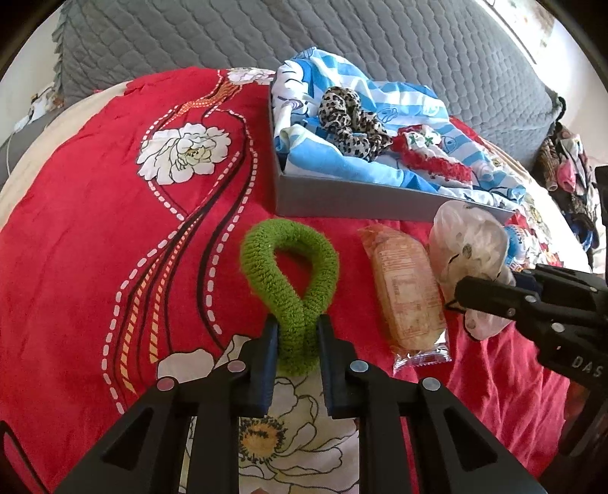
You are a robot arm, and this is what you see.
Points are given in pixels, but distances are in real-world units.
Pixel column 448, row 127 lies at a distance from pixel column 433, row 191 of about 0.231 m.
Measured in 3D, the distance from pixel column 275, row 460 to pixel column 168, row 198 is 0.181 m.
The camera is separated from pixel column 275, row 460 by 0.092 m.
Of pixel column 269, row 254 and pixel column 448, row 127, the one nearer the lens is pixel column 269, row 254.
When pixel column 108, row 241 and pixel column 433, row 191 are compared by distance to the camera, the closer is pixel column 108, row 241.
The estimated depth of pixel column 220, row 352 from the camera is 0.113 m.
Relative to the camera, pixel column 168, row 198 sits at a depth of 0.146 m.
